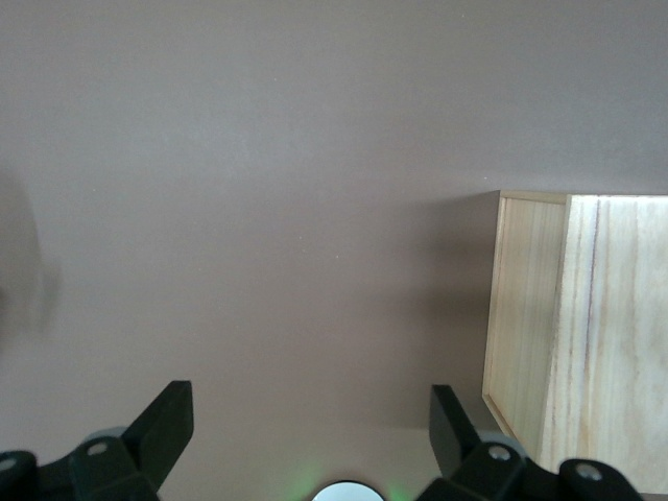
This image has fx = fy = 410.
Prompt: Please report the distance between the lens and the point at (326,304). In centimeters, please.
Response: 67.7 centimeters from the camera.

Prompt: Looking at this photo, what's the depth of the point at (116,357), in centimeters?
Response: Somewhere near 71.2 centimeters.

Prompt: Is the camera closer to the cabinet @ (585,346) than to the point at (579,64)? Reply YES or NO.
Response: YES

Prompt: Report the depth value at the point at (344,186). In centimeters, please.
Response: 64.3 centimeters, roughly.

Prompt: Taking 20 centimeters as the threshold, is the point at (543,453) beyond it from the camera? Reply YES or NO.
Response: YES

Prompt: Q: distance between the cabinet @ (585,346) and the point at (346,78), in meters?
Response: Just about 0.485 meters.

